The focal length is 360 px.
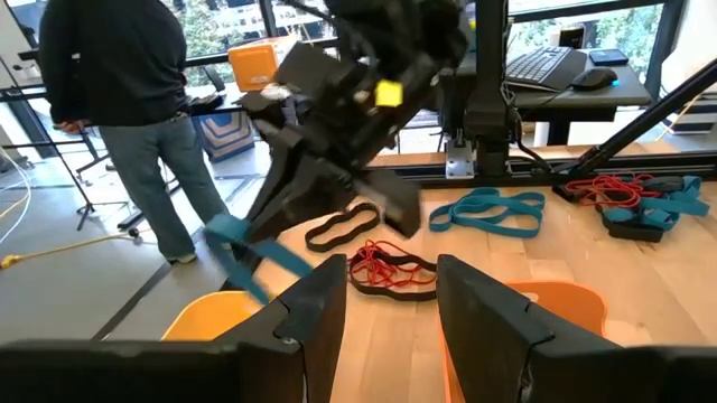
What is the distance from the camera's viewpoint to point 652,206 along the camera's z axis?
501 mm

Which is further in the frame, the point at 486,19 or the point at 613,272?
the point at 486,19

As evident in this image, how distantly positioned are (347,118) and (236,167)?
10.567 feet

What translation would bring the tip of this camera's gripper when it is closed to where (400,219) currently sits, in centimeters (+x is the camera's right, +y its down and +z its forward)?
(1.6, -0.9, 14.0)

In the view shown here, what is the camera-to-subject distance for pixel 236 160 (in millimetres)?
3402

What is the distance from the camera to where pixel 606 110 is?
788mm

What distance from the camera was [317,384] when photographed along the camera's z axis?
0.068m

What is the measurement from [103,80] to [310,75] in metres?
1.510

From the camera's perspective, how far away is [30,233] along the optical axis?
2658 mm

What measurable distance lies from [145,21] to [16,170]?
3.823 meters

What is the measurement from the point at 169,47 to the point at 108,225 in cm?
177.7

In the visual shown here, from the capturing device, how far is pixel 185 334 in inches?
14.04

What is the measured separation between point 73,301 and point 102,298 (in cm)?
16.0

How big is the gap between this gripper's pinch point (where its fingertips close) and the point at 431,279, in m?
0.375

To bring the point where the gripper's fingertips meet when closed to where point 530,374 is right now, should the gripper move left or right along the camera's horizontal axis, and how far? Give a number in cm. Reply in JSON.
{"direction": "right", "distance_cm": 1.7}

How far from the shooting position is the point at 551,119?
840mm

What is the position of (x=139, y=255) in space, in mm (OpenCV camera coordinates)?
(-1368, 312, 2214)

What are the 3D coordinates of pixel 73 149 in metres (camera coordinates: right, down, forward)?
(-2.851, -0.550, 3.544)

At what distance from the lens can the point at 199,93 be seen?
2204 millimetres

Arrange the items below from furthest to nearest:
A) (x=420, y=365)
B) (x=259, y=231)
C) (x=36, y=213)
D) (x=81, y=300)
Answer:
1. (x=36, y=213)
2. (x=81, y=300)
3. (x=420, y=365)
4. (x=259, y=231)

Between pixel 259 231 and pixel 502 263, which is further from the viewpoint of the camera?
pixel 502 263

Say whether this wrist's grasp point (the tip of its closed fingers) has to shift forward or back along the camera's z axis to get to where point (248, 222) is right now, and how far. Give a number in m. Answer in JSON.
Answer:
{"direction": "forward", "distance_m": 0.156}

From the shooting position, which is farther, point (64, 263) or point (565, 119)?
point (64, 263)

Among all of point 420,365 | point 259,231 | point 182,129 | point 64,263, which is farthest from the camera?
point 64,263

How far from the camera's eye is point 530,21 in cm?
291.8

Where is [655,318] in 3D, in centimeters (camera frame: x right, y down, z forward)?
(30.7, 11.8, 37.4)

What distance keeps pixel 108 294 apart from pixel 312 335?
2346mm
